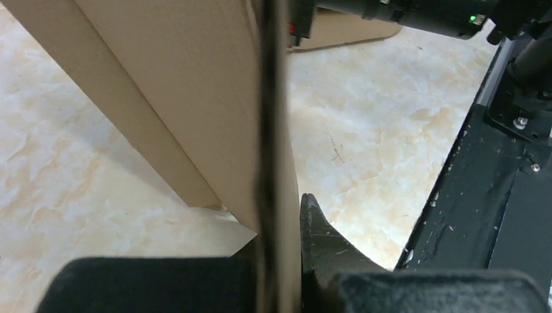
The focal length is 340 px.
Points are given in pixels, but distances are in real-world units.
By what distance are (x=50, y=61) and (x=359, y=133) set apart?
0.307 metres

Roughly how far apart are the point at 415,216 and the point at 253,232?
5.73 inches

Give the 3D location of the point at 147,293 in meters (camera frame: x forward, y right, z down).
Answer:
(0.033, -0.012, 0.013)

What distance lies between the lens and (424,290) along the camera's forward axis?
1.23 inches

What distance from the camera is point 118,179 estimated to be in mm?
288

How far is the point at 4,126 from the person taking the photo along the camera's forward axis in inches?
11.91

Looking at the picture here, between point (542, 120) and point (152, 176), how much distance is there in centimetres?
40.9

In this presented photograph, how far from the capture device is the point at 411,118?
353mm

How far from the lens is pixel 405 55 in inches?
15.73

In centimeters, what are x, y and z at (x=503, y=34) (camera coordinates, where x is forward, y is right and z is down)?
(22.4, 15.7, -8.5)

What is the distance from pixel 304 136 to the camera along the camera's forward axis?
32.7cm

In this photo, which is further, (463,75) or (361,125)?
(463,75)

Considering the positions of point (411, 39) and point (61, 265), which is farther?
point (411, 39)

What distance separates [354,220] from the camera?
0.291m

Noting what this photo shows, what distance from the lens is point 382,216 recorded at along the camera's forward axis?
0.967 ft

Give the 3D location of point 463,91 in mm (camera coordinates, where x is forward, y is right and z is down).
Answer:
(381, 218, -76)

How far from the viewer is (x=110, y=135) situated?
12.10 inches

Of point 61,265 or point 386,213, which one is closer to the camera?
point 61,265

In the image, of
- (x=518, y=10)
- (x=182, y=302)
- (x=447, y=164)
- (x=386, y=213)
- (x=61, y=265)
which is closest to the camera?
(x=182, y=302)

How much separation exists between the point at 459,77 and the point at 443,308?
42.8 centimetres

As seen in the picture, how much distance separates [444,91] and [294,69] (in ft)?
0.572

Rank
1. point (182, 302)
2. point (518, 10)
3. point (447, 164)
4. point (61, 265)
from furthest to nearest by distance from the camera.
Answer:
point (447, 164), point (61, 265), point (518, 10), point (182, 302)

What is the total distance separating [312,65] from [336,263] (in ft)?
1.062
